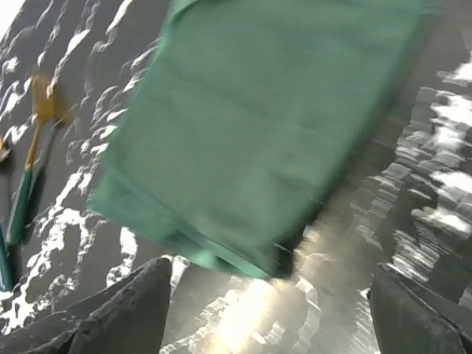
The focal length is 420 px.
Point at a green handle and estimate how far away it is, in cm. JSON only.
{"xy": [22, 206], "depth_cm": 45.2}
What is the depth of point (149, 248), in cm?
39.4
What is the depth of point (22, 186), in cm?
45.0
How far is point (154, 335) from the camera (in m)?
0.132
